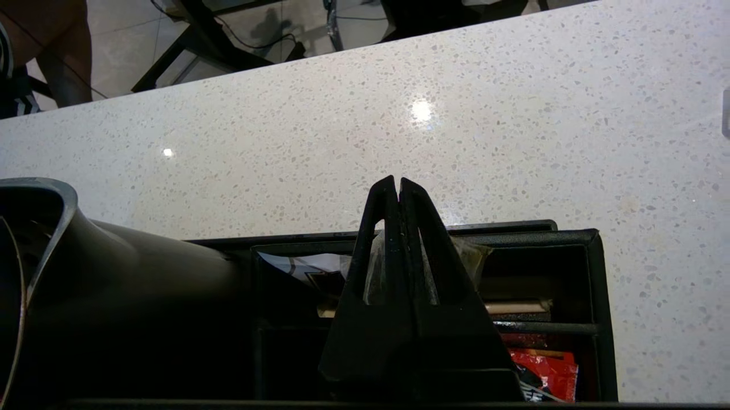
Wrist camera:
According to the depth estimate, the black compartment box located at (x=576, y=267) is 6 inches from the camera.
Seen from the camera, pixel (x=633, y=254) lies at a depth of 10 inches.
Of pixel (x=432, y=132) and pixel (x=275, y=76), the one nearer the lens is pixel (x=432, y=132).
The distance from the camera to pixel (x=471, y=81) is 12 inches.
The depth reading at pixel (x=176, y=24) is 63 inches.
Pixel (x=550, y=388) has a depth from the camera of 7 inches.
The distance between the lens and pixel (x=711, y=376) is 9 inches.
